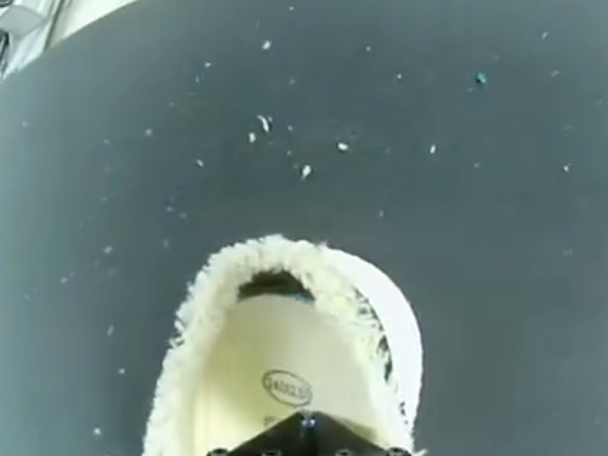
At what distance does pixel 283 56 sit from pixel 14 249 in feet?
0.663

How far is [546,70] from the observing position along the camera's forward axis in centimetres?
11.5

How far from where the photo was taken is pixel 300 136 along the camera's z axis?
0.455ft

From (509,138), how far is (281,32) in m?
0.102

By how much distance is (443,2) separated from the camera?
4.99 inches

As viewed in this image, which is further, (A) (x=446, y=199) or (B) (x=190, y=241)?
(B) (x=190, y=241)

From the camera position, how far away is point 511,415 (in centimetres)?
11.1

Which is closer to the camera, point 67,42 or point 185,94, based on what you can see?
point 185,94

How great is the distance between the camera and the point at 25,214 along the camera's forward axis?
185 mm

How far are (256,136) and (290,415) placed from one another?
0.338ft

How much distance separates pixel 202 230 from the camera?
0.147 meters

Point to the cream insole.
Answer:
(288, 338)

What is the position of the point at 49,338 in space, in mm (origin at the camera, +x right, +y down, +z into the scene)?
(-152, 59, 174)

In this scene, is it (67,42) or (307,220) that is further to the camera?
(67,42)

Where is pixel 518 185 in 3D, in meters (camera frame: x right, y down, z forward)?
(0.077, -0.018, 0.117)

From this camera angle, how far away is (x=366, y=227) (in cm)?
13.0

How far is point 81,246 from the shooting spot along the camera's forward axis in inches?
6.58

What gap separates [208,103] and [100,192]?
71 millimetres
